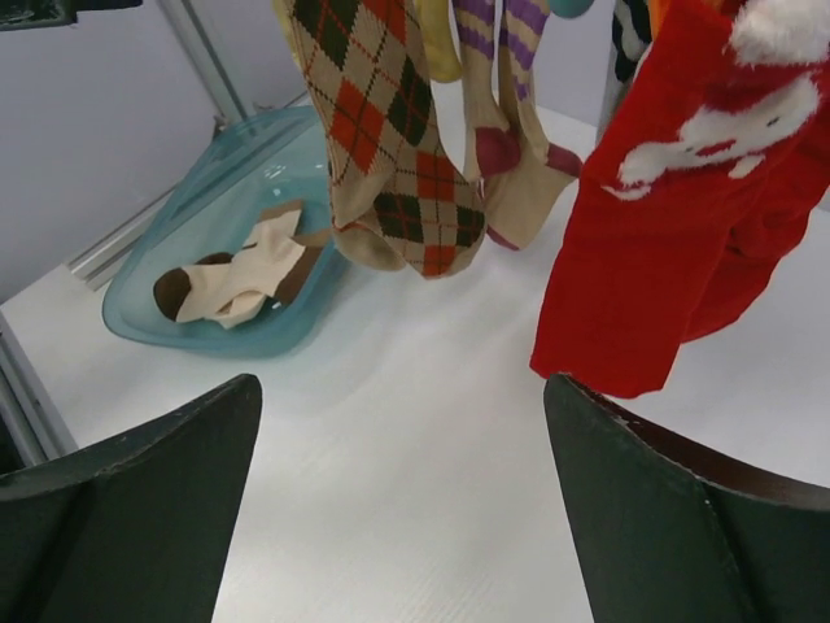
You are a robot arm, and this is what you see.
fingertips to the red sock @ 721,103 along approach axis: 54 mm
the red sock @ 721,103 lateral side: right
